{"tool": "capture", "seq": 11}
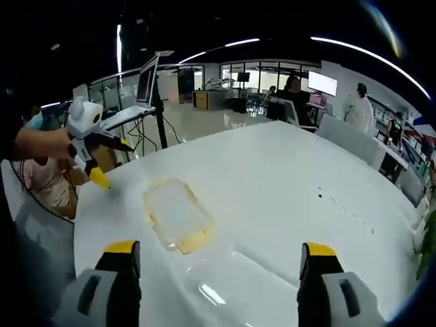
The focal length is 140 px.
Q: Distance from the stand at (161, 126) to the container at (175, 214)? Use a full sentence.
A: A string stretched from the container at (175, 214) to the stand at (161, 126) would measure 61.6cm.
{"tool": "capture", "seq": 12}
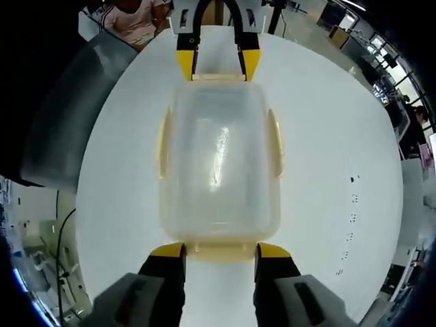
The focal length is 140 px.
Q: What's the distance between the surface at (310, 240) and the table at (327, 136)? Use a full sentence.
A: The actual distance between the surface at (310, 240) and the table at (327, 136) is close to 20.4cm.
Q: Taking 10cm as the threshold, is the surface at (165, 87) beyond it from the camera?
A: Yes
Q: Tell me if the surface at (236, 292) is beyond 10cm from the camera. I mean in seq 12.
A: Yes
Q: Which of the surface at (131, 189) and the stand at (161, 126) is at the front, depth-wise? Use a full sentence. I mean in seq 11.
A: Weighing the surface at (131, 189) against the stand at (161, 126) for camera distance, the nearer is the surface at (131, 189).
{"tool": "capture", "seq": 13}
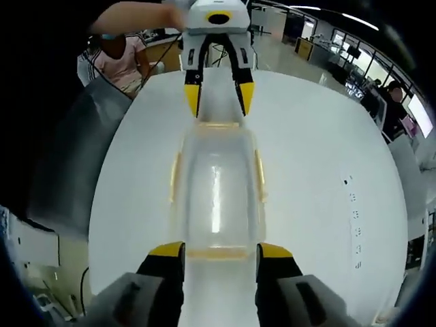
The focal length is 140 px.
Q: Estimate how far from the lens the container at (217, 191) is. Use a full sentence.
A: The container at (217, 191) has a depth from the camera of 23.9cm.
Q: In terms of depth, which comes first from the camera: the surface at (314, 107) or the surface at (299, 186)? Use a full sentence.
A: Of the surface at (314, 107) and the surface at (299, 186), nearest the camera position is the surface at (299, 186).
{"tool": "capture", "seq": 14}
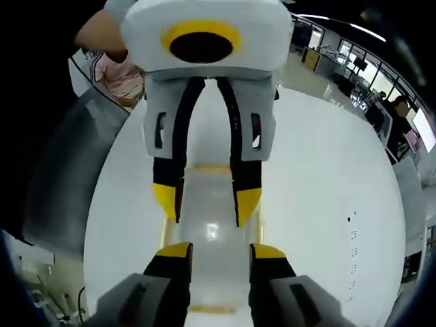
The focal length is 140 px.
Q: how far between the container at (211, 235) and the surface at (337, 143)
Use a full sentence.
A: Going straight from the container at (211, 235) to the surface at (337, 143) covers 44.1cm.
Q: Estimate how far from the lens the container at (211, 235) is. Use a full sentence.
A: The container at (211, 235) has a depth from the camera of 21.1cm.
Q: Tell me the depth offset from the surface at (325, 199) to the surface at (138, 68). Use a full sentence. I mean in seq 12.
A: Depth-wise, the surface at (138, 68) exceeds the surface at (325, 199) by 4.2cm.
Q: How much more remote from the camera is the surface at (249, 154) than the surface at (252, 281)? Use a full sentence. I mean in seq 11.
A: The front-to-back separation from the surface at (252, 281) back to the surface at (249, 154) is 31.5cm.
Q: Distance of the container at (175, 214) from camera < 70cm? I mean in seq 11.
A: Yes
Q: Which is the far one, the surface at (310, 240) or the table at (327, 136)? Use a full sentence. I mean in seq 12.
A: Out of the surface at (310, 240) and the table at (327, 136), the one further from the camera is the table at (327, 136).
